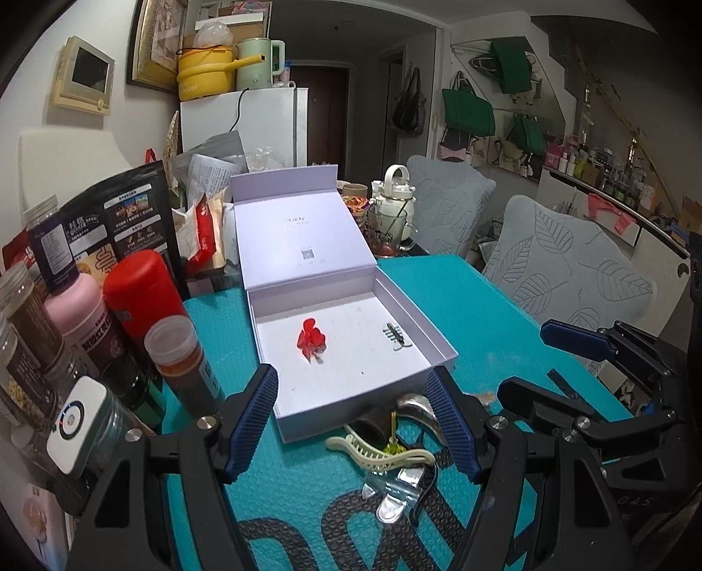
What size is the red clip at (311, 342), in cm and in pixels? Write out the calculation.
Physical span ≈ 4.4 cm
Edge pixels: (302, 327), (318, 353)
Span in pixels = √((318 - 302)² + (353 - 327)²) = 31 px
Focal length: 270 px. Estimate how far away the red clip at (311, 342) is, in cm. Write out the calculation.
Depth = focal length · physical span / span in pixels = 270 · 4.4 / 31 = 38.3 cm
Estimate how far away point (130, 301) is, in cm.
24.6
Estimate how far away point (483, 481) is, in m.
0.055
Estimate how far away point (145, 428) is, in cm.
19.5
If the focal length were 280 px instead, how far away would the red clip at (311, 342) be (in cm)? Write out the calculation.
Depth = focal length · physical span / span in pixels = 280 · 4.4 / 31 = 39.7 cm
